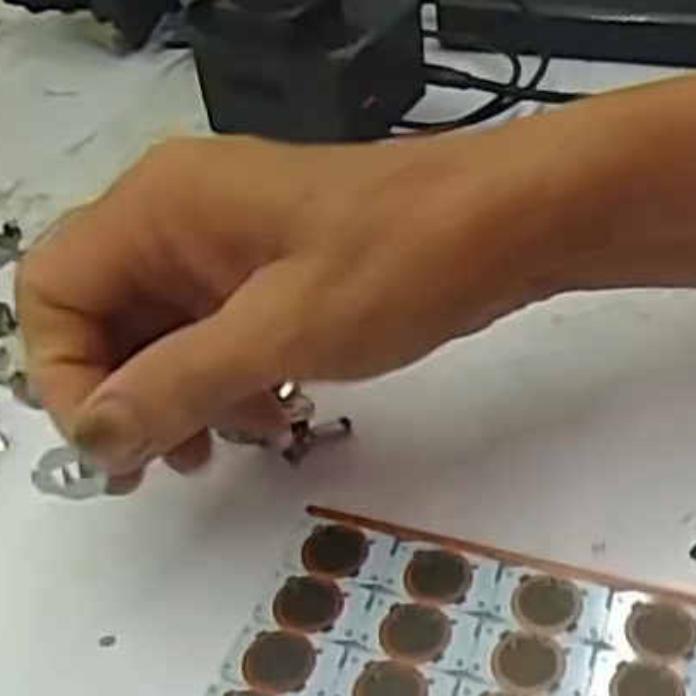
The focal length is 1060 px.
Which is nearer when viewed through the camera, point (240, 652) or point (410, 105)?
point (240, 652)

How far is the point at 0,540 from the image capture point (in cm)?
31.4

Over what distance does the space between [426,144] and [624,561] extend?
12.3 centimetres

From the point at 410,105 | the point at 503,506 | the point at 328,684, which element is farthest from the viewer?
the point at 410,105

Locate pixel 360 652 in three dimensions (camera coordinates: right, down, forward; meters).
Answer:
(0.004, 0.078, 0.265)

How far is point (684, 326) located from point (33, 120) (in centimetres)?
31.4

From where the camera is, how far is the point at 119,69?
544 mm

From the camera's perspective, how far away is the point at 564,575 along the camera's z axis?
10.82 inches

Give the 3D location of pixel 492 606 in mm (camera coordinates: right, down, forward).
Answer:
(38, 68, 271)

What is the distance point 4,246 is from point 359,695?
0.247m

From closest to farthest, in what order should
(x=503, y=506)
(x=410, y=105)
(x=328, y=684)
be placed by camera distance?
1. (x=328, y=684)
2. (x=503, y=506)
3. (x=410, y=105)

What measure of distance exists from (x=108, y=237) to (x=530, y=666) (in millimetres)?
146

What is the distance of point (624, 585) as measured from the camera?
0.269m

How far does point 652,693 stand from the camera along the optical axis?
24.6 centimetres

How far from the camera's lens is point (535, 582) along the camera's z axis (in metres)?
0.274

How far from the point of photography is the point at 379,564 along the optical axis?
285 millimetres

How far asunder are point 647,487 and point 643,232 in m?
0.077

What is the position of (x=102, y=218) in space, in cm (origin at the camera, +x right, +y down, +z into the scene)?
(-5.7, -3.0, 25.9)

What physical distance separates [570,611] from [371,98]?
0.823 feet

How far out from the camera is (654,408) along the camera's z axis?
1.070 ft

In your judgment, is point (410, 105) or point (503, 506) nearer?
point (503, 506)

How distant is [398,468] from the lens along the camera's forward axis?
31.5 centimetres
